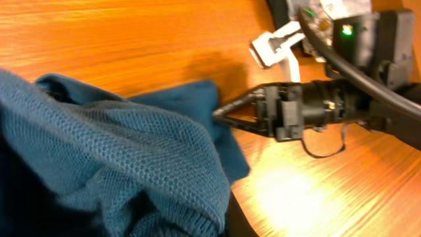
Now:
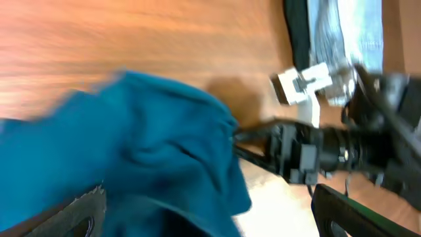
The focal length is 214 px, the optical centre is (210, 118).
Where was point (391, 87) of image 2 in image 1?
[364, 28]
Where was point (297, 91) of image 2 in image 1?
[274, 52]
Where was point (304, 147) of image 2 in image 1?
[284, 103]
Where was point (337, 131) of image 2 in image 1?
[320, 84]
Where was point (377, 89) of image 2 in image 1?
[348, 33]
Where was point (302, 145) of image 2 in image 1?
[282, 102]
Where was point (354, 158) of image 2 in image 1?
[341, 107]
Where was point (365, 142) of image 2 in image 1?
[348, 88]
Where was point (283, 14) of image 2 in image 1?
out of view
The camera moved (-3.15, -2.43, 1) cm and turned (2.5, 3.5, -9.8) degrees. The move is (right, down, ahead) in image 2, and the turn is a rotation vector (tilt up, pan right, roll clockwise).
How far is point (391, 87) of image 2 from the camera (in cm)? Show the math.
Match in image 1: (364, 28)
Lens distortion: small
With the camera's turn undone = (364, 28) rotated by (-2.5, -3.5, 9.8) degrees = (354, 67)
Parallax in x = 354 - 391 = -37 px
Pixels from centre = 354 - 210 = 144 px
Depth = (focal length * move right - pixels from centre * move ahead) / parallax = (214 * (-3.15) - 144 * 1) / (-37) = (-674.1 - 144) / (-37) = -818.1 / (-37) = 22.1 cm
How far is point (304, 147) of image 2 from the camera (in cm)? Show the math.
Match in image 1: (284, 103)
Lens distortion: small
With the camera's turn undone = (284, 103) rotated by (-2.5, -3.5, 9.8) degrees = (270, 124)
Parallax in x = 270 - 304 = -34 px
Pixels from centre = 270 - 210 = 60 px
Depth = (focal length * move right - pixels from centre * move ahead) / parallax = (214 * (-3.15) - 60 * 1) / (-34) = (-674.1 - 60) / (-34) = -734.1 / (-34) = 21.6 cm
